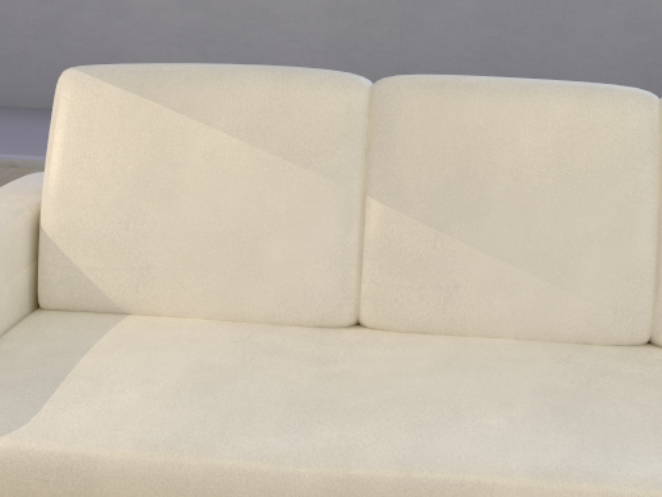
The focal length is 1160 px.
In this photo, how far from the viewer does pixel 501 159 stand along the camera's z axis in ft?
7.31

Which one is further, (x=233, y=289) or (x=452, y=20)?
(x=452, y=20)

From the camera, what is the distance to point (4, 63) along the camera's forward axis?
6085 mm

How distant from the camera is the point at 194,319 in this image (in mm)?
2309

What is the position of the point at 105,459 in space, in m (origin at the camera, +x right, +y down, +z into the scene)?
(-0.34, 0.32, 1.81)

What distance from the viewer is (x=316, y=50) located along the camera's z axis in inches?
231

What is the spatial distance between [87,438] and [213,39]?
4.31m

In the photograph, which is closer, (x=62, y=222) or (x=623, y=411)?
(x=623, y=411)

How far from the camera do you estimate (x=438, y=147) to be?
7.37 feet

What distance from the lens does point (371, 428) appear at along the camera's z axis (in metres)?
1.88

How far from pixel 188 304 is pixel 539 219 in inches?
27.6

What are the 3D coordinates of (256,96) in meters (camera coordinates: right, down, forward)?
(-0.15, -0.30, 2.30)

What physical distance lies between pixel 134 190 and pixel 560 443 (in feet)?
3.20

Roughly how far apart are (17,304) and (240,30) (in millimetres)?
3780

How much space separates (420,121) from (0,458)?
0.98 meters

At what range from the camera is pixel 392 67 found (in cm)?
585

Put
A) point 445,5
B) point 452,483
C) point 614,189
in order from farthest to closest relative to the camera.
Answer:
point 445,5, point 614,189, point 452,483

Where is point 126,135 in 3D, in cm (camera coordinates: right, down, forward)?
(-40, -22, 231)

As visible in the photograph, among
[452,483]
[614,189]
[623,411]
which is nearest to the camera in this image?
[452,483]

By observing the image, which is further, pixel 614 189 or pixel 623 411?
pixel 614 189

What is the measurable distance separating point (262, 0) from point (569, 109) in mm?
3811

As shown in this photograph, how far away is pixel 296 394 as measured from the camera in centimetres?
199

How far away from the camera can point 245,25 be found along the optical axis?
5.87 metres
